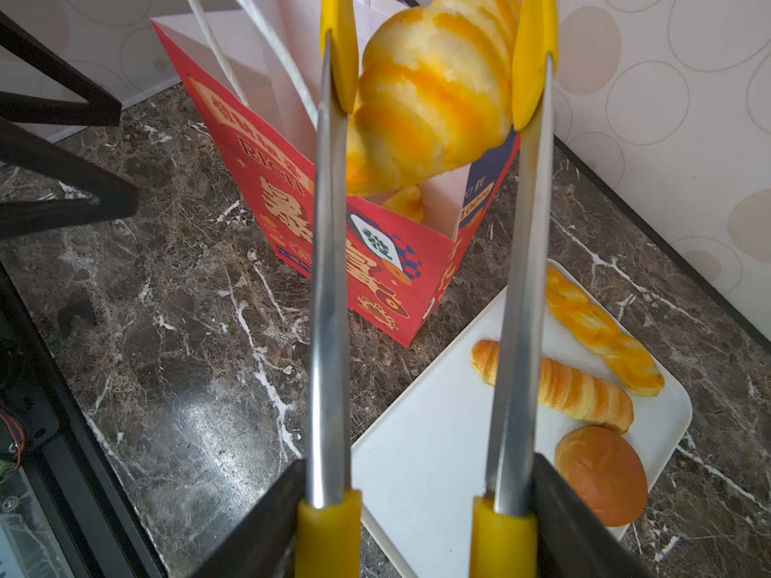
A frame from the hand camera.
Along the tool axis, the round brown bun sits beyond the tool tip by 7 inches.
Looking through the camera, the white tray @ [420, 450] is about 15 inches away.
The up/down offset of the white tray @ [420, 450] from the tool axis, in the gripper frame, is 9 inches down.
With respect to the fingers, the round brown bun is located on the right.
